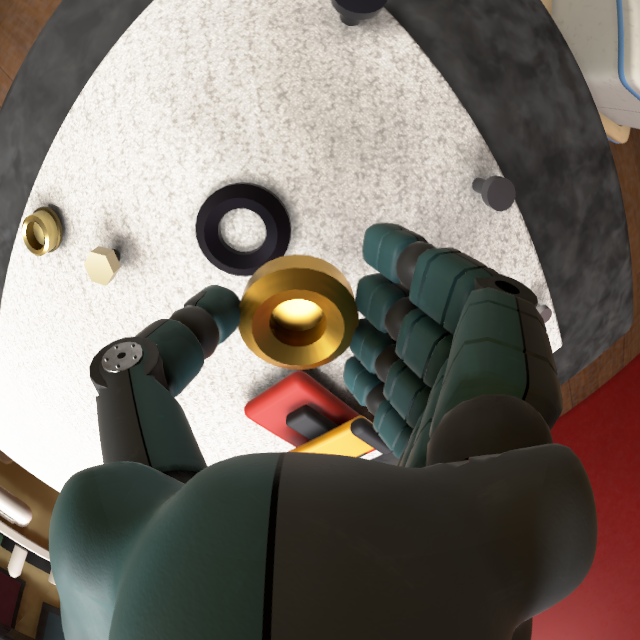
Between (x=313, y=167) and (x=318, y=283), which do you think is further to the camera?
(x=313, y=167)

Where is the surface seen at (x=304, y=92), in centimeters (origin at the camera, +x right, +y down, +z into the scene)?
(-1.2, -17.4, 19.4)

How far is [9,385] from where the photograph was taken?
0.381 meters

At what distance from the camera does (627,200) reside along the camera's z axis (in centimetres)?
85.8

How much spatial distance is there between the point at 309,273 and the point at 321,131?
0.451 ft

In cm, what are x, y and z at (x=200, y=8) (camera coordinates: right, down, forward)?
(-9.5, -24.7, 14.3)

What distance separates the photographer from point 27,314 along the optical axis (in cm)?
29.5

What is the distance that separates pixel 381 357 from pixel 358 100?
7.62 inches

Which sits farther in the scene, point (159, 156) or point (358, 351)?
point (159, 156)

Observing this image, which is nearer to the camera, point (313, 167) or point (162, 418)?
point (162, 418)

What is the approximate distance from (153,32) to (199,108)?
9.1cm

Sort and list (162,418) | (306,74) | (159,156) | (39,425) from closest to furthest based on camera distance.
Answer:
(162,418)
(306,74)
(159,156)
(39,425)

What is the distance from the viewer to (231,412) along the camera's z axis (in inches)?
15.35

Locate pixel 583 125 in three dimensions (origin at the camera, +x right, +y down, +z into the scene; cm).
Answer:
(27.9, -20.6, 19.7)

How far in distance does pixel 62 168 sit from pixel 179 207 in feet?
0.471

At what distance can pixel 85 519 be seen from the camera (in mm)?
32

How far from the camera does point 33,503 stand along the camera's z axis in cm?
119.4

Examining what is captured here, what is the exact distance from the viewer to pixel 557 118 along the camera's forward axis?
0.199m

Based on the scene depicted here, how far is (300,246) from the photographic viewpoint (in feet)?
0.876

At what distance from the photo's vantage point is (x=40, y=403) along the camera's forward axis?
0.402 meters

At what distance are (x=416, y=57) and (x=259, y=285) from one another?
218mm

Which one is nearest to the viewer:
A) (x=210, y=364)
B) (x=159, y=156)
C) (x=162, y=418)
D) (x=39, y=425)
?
(x=162, y=418)

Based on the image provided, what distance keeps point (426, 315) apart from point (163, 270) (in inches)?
9.87
